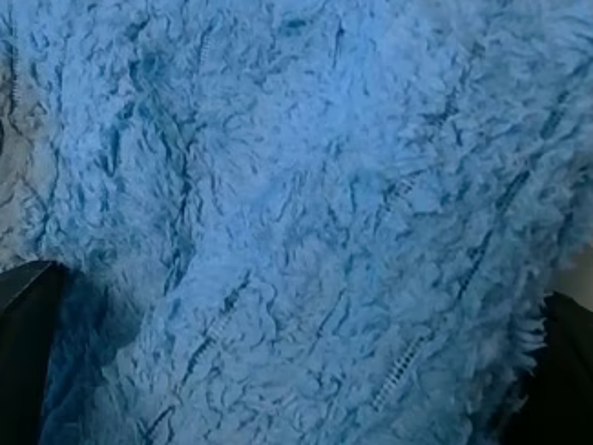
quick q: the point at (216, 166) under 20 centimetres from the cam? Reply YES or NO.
YES
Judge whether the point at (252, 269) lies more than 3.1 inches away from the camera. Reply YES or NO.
YES
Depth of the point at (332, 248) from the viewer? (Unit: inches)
4.0 inches
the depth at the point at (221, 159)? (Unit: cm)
11.1 centimetres
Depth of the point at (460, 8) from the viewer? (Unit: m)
0.106 metres
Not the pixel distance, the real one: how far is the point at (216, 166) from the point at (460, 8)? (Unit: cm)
4.2 centimetres
